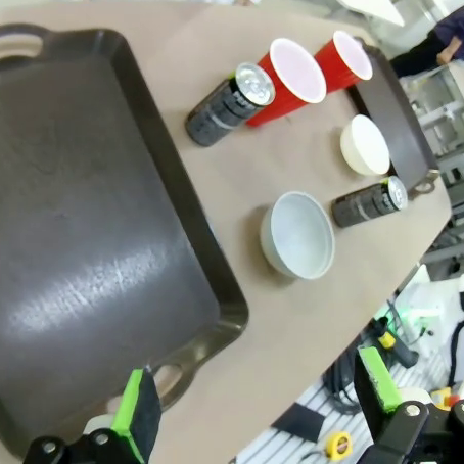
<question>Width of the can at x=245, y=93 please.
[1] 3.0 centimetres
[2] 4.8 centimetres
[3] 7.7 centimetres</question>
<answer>2</answer>
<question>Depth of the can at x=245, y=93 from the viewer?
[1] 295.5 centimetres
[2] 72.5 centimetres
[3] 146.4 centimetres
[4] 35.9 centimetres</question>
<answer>4</answer>
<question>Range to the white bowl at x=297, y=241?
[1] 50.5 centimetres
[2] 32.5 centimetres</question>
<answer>1</answer>
